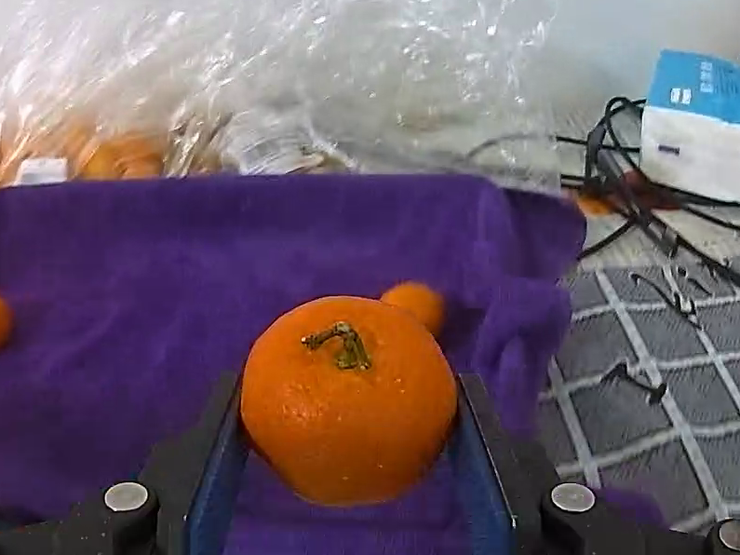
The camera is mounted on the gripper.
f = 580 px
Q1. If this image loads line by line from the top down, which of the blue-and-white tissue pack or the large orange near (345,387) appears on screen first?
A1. the blue-and-white tissue pack

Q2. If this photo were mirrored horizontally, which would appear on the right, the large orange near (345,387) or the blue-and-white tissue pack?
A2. the large orange

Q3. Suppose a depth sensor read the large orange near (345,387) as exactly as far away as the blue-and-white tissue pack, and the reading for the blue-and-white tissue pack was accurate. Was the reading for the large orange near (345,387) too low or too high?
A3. too high

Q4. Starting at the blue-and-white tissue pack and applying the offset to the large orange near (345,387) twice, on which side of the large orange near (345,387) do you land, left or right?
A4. left

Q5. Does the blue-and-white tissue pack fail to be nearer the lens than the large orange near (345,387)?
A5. yes

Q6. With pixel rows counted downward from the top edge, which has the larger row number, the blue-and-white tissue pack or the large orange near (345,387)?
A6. the large orange

